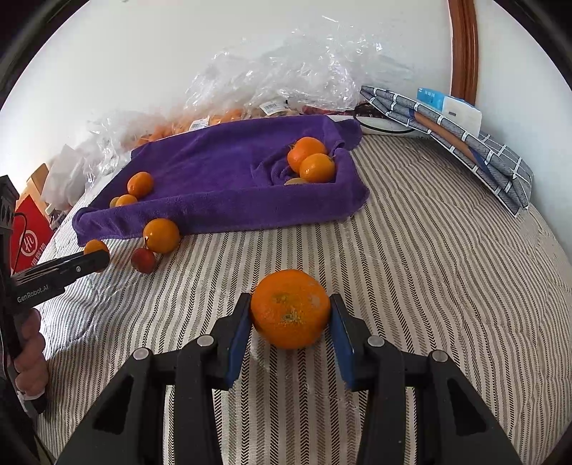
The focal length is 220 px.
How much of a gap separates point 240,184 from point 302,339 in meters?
0.183

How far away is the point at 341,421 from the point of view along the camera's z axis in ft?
0.280

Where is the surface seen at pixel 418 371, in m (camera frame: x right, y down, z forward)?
(0.048, 0.048, 0.062)

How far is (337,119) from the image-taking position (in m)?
0.309

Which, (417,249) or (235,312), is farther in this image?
(417,249)

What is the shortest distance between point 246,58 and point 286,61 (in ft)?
0.300

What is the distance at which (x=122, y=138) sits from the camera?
1.037 ft

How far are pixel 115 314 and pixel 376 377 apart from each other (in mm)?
194

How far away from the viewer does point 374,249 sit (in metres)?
0.162

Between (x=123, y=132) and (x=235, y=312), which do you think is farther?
(x=123, y=132)

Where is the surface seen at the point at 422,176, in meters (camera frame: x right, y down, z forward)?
(0.165, -0.084, 0.229)

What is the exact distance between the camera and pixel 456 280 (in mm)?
133

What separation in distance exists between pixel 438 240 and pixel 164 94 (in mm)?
608

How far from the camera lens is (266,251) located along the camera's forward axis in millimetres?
172

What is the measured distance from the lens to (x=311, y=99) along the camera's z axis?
308 millimetres

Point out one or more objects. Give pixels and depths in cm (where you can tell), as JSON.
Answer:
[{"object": "red carton", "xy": [28, 235]}, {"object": "round orange", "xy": [290, 309], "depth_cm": 9.9}, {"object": "folded grey checked cloth", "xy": [464, 142], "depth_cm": 19.8}]

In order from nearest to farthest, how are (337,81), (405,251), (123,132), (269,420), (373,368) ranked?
1. (373,368)
2. (269,420)
3. (405,251)
4. (337,81)
5. (123,132)

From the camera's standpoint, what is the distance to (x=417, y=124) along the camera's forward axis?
254mm
